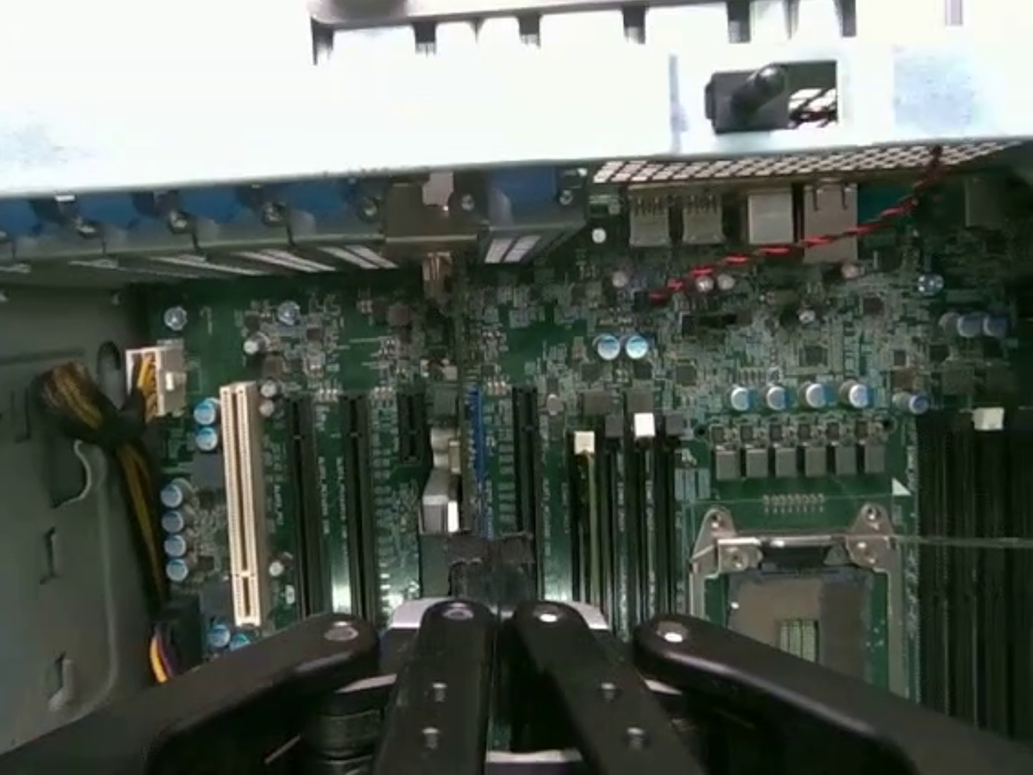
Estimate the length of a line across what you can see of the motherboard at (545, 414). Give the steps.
Actual size ≈ 27.2 cm
Edges: (189, 389), (946, 444)
Size in the image = √((946 - 189)² + (444 - 389)²) = 759 px
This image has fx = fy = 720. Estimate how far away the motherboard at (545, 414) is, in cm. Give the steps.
Distance from the camera = focal length · actual size / size in the image = 720 · 27.2 / 759 = 25.8 cm
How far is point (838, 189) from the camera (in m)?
0.223
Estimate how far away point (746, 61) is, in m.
0.107
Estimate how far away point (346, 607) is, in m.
0.263
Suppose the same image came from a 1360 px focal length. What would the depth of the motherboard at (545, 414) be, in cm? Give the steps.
Distance from the camera = focal length · actual size / size in the image = 1360 · 27.2 / 759 = 48.7 cm
